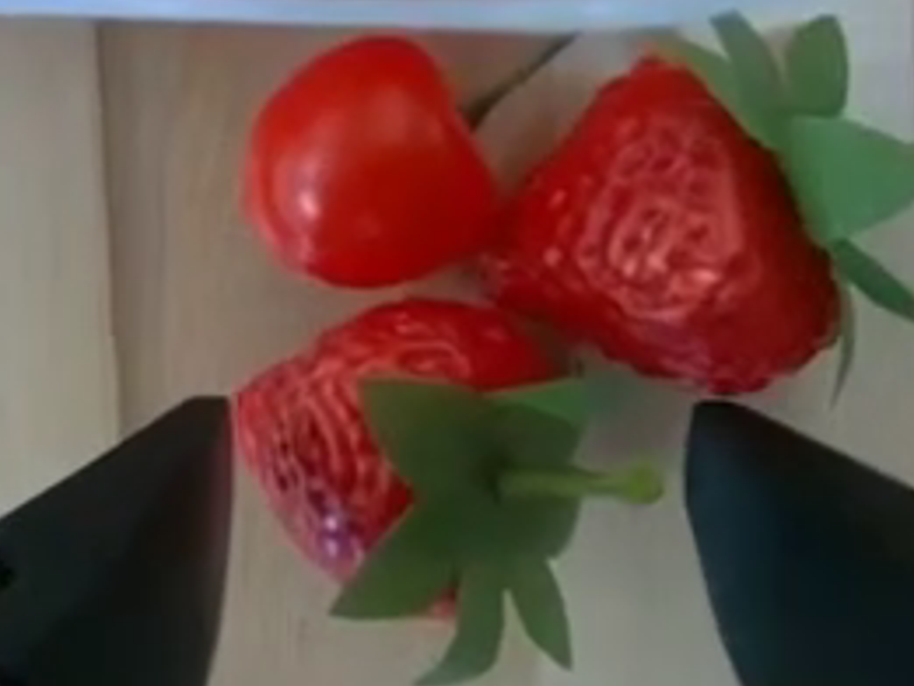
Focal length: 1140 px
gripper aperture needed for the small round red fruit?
2 centimeters
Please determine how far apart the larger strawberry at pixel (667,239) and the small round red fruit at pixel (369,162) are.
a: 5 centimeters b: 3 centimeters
b: 3 centimeters
